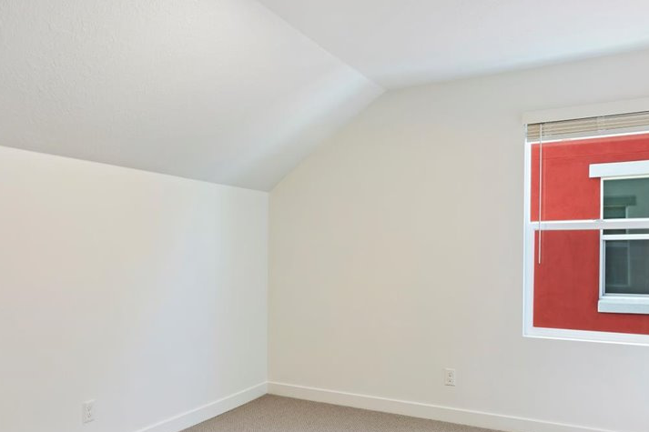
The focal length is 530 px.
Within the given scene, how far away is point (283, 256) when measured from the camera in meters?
4.53

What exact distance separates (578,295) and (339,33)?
2518 millimetres

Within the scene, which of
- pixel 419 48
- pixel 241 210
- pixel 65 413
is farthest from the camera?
pixel 241 210

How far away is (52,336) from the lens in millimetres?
2745

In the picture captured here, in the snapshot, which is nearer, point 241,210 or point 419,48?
point 419,48

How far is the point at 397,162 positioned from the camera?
4089 mm

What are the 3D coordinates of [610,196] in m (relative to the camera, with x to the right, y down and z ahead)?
(1.90, -0.12, 3.58)

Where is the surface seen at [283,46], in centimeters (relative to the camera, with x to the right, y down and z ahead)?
(-23, -95, 308)

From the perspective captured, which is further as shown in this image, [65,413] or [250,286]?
[250,286]

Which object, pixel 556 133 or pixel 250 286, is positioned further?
pixel 250 286

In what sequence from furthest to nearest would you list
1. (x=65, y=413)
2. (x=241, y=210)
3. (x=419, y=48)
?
(x=241, y=210) > (x=419, y=48) > (x=65, y=413)

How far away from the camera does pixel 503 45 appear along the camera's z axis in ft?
10.6

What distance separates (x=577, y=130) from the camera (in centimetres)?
351

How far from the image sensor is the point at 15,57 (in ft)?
7.23

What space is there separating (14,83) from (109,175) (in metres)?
0.90

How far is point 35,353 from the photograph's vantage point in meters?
2.65

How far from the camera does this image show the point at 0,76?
7.37ft

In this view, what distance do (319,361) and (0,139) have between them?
2.80 m

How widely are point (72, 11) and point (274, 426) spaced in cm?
279

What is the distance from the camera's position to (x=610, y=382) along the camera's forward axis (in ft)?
10.8

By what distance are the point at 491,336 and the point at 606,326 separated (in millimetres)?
881

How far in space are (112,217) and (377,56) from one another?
1.91 meters

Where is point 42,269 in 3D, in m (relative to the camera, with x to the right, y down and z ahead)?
(-1.46, 0.28, 2.72)
